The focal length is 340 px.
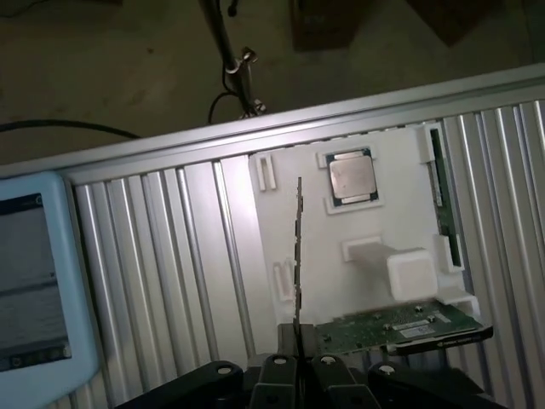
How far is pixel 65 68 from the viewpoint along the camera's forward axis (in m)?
1.226

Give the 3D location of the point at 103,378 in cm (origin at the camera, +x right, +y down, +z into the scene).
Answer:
(-18.0, 18.2, 35.4)

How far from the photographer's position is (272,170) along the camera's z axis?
340mm

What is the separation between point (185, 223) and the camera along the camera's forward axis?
0.356 metres

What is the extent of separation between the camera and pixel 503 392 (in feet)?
1.130

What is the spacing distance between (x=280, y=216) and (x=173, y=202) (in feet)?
0.378

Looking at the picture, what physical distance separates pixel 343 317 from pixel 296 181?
0.143 metres

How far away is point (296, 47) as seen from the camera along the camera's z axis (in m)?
1.186

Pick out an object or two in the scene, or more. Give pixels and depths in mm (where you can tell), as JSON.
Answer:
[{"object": "white tray", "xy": [400, 221], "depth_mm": 342}, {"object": "ram", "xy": [298, 247]}, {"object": "CPU", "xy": [351, 176], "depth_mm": 332}]

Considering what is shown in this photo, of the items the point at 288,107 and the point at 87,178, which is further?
the point at 288,107

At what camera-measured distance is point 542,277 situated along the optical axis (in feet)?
1.131

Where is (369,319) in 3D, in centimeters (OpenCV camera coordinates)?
(9.2, 10.5, 31.6)

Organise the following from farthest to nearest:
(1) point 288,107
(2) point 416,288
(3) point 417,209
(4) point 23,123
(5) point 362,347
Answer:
(1) point 288,107 > (4) point 23,123 > (3) point 417,209 > (5) point 362,347 > (2) point 416,288

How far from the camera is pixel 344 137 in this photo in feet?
1.148

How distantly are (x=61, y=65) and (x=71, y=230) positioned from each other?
1.206m

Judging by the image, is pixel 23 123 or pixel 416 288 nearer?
pixel 416 288

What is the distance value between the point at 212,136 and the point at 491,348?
36.7cm

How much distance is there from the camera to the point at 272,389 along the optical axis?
0.087 metres
